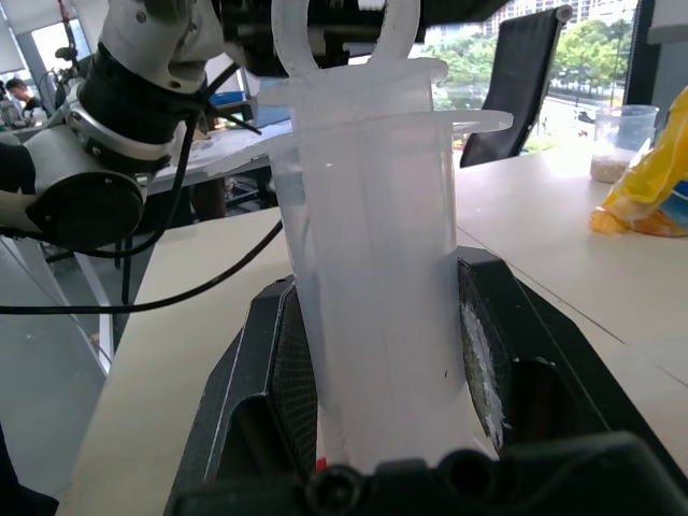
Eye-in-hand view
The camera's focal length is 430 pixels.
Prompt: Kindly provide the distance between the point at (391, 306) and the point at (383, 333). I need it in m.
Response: 0.006 metres

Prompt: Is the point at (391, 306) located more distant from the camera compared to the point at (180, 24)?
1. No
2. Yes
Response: 1

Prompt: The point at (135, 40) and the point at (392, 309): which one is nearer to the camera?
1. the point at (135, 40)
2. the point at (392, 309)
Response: 2

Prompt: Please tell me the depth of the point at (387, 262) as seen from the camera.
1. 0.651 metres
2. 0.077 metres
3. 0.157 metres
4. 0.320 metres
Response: 2

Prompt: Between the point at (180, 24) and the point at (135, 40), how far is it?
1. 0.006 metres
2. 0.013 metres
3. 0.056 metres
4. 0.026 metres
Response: 4

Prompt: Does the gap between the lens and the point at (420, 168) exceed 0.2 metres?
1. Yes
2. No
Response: 2

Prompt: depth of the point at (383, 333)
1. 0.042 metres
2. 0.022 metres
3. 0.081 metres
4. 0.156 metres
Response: 3

